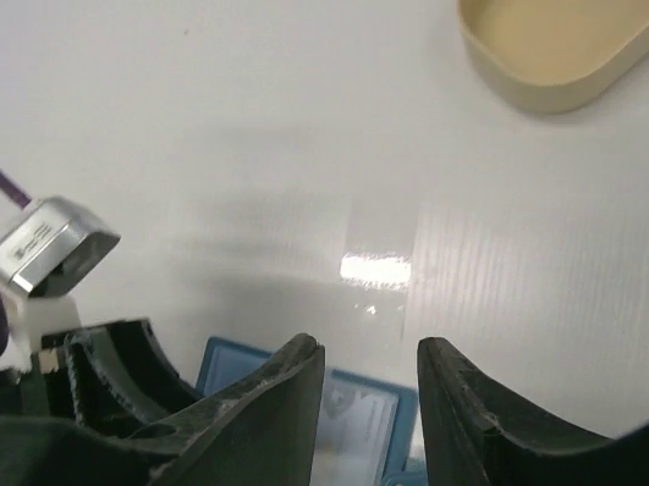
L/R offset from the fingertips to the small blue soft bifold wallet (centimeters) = left by 0.5
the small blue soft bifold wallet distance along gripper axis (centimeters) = 1.5
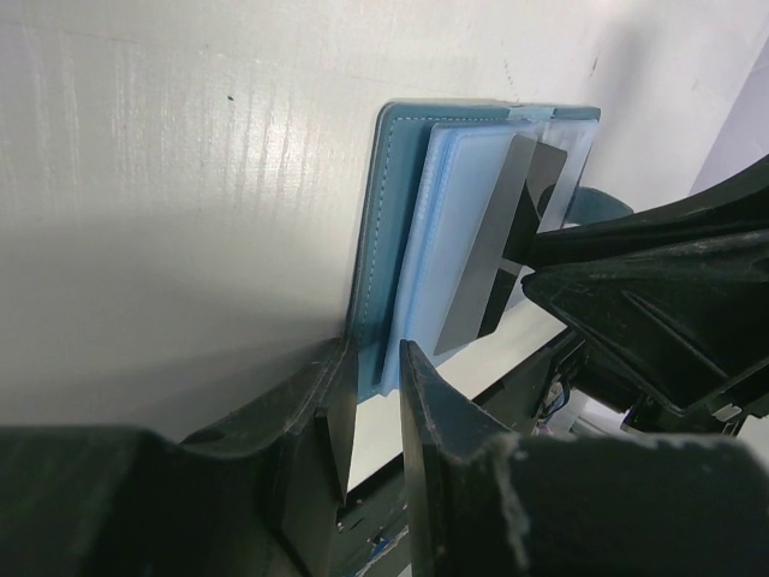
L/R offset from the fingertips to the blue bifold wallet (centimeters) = right by 2.9
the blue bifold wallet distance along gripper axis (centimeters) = 3.6
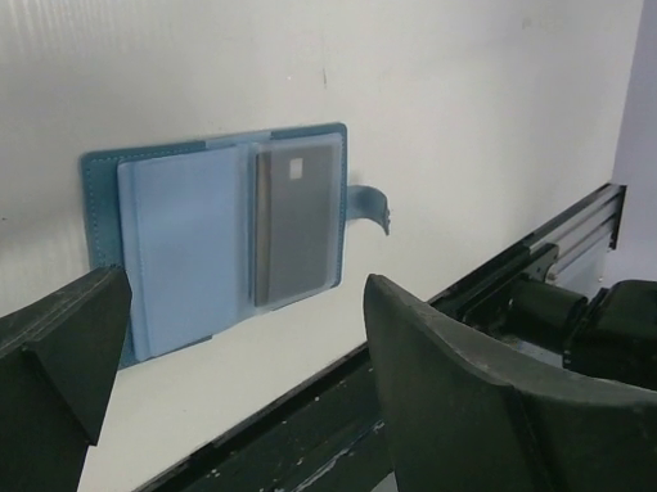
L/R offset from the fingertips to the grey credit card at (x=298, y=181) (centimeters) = right by 2.4
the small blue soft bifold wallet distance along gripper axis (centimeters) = 7.3
